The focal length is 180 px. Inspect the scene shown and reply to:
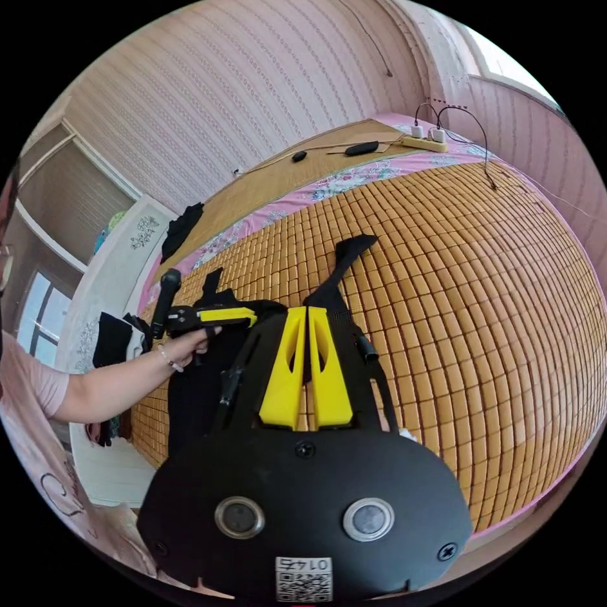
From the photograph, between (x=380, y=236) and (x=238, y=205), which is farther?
(x=238, y=205)

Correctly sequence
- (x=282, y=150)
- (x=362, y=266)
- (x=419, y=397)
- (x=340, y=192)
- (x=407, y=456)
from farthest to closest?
(x=282, y=150) > (x=340, y=192) > (x=362, y=266) > (x=419, y=397) > (x=407, y=456)

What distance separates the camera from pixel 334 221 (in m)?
0.465

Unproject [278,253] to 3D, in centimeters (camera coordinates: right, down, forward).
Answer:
(-7.2, -14.5, 50.4)

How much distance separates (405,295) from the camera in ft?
0.965

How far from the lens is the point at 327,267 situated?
405 millimetres

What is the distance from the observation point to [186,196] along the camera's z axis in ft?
4.668

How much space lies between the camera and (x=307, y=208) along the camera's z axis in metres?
0.555

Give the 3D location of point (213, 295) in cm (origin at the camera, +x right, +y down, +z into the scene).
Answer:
(-29.1, -2.8, 53.9)

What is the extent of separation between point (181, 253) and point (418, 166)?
132.5cm

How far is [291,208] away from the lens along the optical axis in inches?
23.68

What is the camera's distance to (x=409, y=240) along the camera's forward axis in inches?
13.27

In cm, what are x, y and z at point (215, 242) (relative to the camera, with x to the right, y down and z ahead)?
(-42.2, -29.4, 77.7)

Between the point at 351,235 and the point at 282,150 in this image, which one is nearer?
the point at 351,235

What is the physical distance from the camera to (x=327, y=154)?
744mm

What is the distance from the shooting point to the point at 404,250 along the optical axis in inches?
13.07

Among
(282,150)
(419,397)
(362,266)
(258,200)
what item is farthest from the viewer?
(282,150)

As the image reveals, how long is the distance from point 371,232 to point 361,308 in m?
0.199

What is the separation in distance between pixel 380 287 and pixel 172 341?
43.2 centimetres

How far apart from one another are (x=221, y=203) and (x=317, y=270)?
1085mm

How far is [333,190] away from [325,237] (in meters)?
0.241

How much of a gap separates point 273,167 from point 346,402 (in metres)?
1.311

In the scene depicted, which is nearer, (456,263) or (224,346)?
(456,263)
